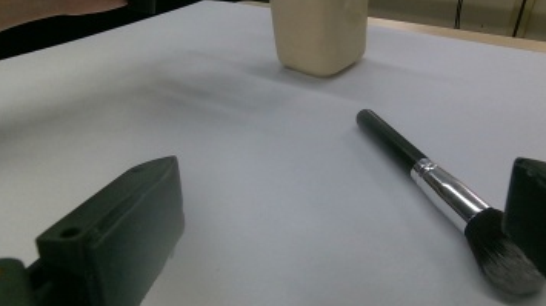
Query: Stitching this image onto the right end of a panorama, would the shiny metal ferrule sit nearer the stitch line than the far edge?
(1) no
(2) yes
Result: (1) no
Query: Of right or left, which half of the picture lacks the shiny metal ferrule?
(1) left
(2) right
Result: (1) left
